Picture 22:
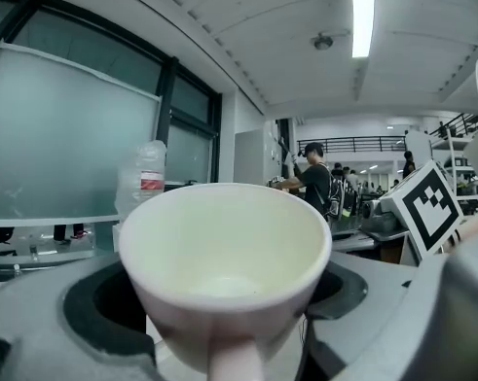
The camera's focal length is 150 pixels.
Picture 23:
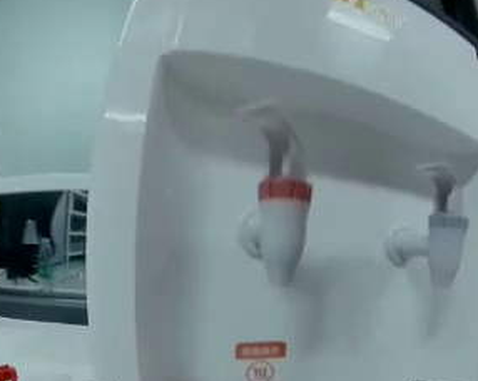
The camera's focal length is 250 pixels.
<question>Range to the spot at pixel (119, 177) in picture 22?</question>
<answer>Estimated at 0.62 metres.</answer>
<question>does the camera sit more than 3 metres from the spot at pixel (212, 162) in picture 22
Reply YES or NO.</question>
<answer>NO</answer>
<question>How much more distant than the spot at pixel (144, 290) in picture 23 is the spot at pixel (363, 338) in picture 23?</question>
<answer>The gap is 0.03 metres.</answer>
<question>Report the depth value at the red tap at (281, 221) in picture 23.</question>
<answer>The camera is 0.11 metres from the red tap at (281, 221) in picture 23.</answer>
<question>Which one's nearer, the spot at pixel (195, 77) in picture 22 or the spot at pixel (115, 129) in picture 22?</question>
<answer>Closer: the spot at pixel (115, 129) in picture 22</answer>
